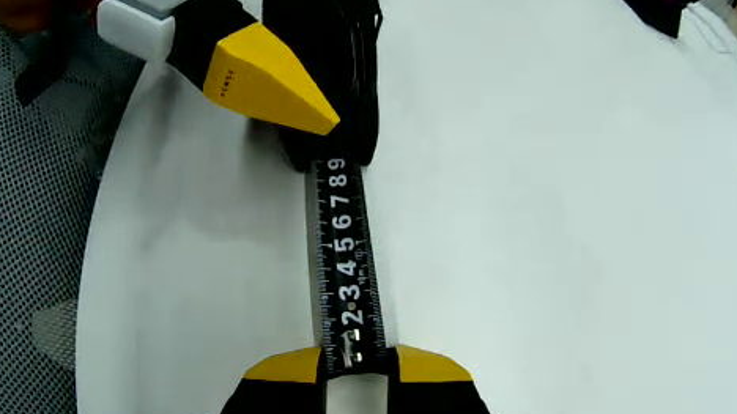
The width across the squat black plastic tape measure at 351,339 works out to 2.1 cm.
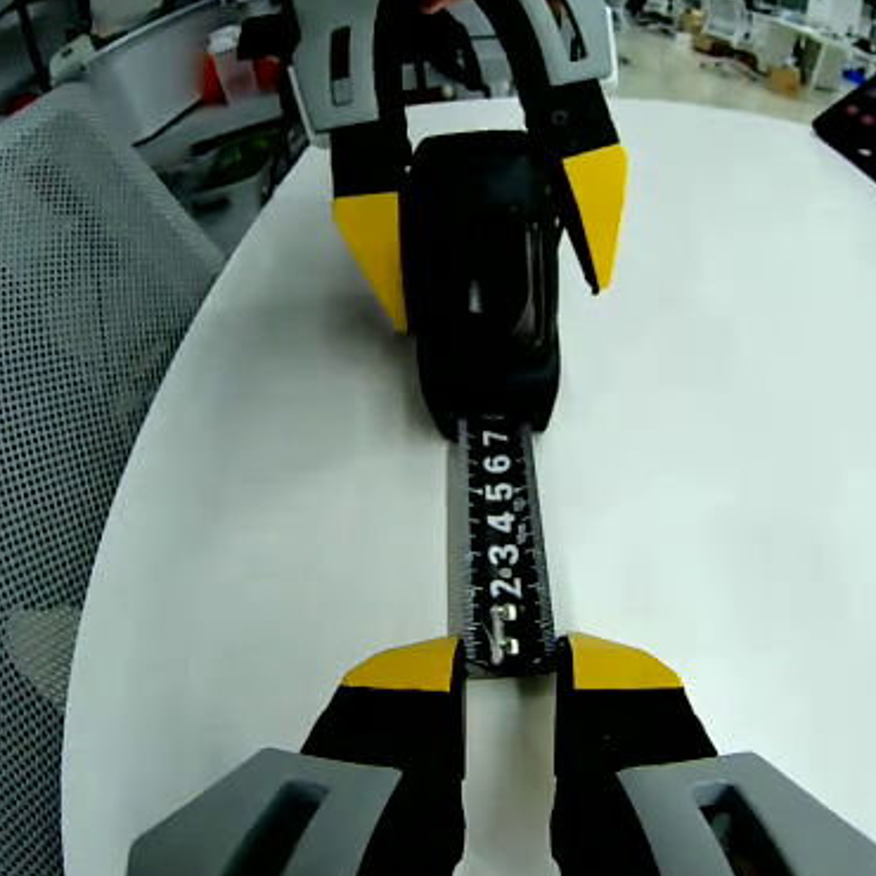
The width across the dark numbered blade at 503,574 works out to 2.1 cm.
